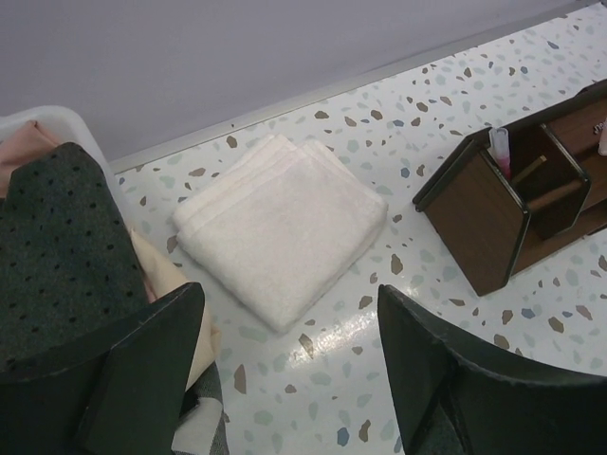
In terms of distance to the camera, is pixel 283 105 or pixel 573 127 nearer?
pixel 573 127

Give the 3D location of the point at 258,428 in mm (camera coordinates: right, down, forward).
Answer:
(-48, 188, 347)

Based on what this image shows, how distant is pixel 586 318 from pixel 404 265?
8.43 inches

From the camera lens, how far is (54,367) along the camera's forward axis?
69mm

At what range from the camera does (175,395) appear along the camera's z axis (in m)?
0.117

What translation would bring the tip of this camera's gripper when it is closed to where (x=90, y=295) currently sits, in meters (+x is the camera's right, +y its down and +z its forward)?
(-0.148, 0.022, 0.112)

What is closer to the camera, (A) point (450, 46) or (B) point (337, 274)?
(B) point (337, 274)

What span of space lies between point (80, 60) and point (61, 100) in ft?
0.174

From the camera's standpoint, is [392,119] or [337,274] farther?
[392,119]

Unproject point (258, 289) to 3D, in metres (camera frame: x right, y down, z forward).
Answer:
(-0.051, 0.059, 0.372)

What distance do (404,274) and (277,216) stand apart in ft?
0.520

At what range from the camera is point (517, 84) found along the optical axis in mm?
562

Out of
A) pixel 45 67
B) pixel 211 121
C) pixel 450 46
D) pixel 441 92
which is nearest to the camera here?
pixel 45 67

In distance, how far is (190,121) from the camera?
487mm

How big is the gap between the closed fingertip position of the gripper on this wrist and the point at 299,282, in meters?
0.227

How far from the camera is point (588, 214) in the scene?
418 mm

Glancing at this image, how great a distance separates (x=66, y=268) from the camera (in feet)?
0.911

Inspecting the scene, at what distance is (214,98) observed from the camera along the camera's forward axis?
1.554 ft

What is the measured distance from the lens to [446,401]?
7.8cm

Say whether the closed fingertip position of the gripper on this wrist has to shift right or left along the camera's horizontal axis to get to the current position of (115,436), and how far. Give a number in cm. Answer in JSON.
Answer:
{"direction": "left", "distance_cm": 3.4}

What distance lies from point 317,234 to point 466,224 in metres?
0.157

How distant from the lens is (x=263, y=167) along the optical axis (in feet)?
1.428

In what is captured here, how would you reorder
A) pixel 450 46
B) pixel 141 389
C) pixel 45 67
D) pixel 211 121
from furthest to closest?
1. pixel 450 46
2. pixel 211 121
3. pixel 45 67
4. pixel 141 389

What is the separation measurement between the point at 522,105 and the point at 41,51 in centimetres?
59.8

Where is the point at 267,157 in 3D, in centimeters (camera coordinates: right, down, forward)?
(-5.0, -8.7, 44.2)

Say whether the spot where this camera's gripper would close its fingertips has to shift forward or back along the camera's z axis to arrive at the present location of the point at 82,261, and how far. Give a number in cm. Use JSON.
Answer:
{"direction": "forward", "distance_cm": 12.1}

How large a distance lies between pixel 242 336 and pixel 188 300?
10.53 inches
